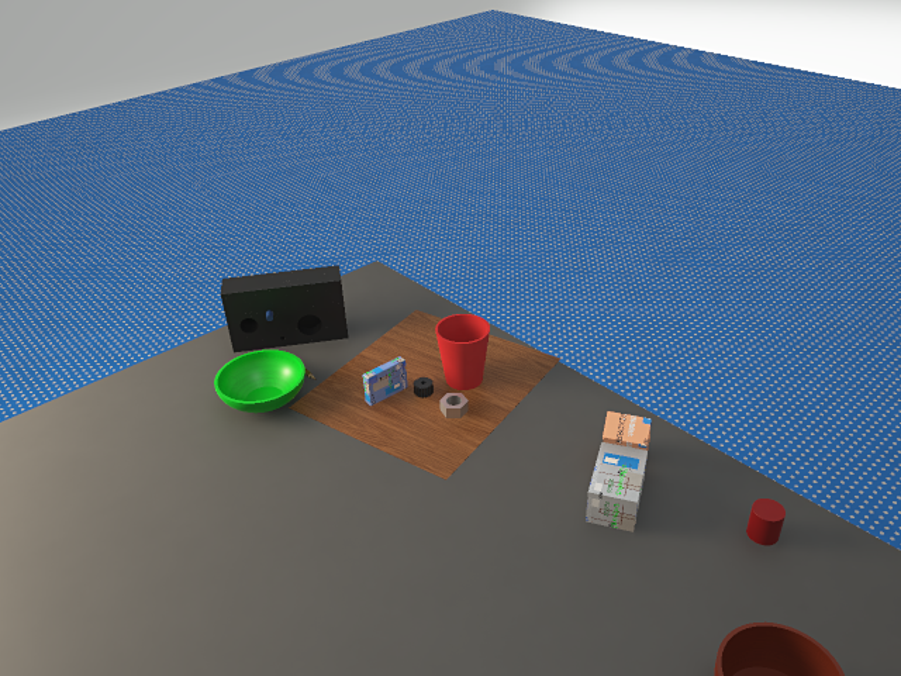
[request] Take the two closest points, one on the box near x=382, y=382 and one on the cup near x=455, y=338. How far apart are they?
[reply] 0.05m
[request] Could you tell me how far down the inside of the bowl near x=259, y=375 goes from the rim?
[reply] 0.04m
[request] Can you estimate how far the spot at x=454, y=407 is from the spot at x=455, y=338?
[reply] 0.11m
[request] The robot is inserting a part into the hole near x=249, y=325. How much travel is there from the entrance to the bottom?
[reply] 0.03m
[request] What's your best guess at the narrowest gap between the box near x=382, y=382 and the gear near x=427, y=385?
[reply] 0.01m
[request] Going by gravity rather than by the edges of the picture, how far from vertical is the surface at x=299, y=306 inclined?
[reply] 0 degrees
